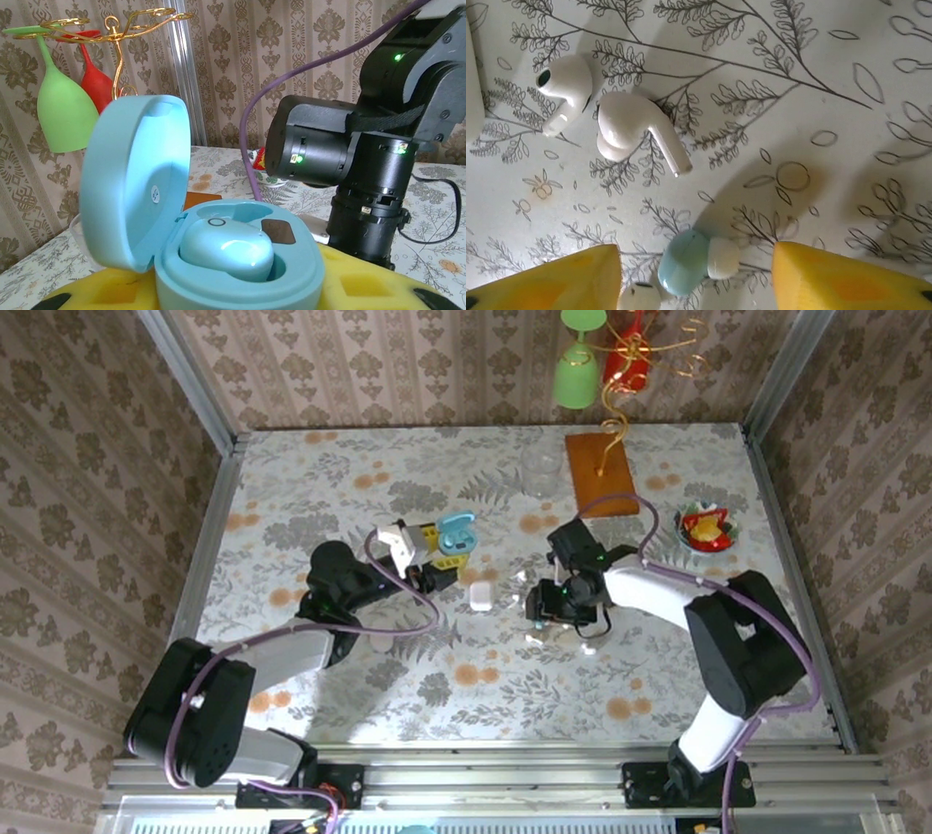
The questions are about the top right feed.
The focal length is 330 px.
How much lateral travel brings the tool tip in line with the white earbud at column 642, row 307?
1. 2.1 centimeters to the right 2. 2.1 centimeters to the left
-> 2
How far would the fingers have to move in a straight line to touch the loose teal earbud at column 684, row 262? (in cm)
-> 0.9 centimeters.
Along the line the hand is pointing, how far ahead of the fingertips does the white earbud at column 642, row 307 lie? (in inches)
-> 0.7 inches.
